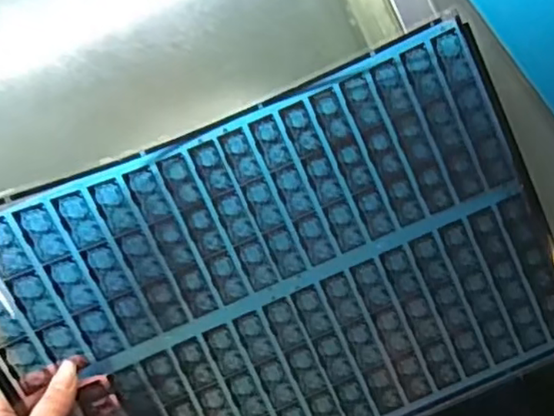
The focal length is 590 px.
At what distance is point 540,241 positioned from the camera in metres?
0.46

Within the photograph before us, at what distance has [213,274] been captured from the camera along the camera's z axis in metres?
0.51

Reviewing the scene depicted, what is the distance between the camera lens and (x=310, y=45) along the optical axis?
1.708 feet

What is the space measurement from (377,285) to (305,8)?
0.23 meters

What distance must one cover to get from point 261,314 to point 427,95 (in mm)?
223

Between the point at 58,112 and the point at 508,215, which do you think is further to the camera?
the point at 58,112

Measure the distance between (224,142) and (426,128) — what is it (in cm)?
16.3

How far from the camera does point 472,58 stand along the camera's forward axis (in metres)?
0.47

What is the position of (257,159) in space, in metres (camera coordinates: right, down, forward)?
(-0.011, -0.035, 0.515)

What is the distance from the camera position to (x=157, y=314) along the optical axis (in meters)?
0.51

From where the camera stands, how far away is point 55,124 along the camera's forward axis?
1.798ft

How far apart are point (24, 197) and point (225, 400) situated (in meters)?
0.21

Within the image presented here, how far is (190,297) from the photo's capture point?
0.51 metres

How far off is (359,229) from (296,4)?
18.5 cm

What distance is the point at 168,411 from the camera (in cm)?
50.2

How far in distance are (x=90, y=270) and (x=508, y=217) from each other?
33.5 cm

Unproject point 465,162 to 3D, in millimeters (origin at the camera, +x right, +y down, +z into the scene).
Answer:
(154, -37, 480)

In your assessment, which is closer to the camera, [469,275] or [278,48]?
[469,275]

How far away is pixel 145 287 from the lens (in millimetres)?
515

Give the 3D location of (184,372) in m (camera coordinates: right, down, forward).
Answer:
(-0.073, 0.137, 0.505)

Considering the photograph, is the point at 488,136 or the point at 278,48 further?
the point at 278,48
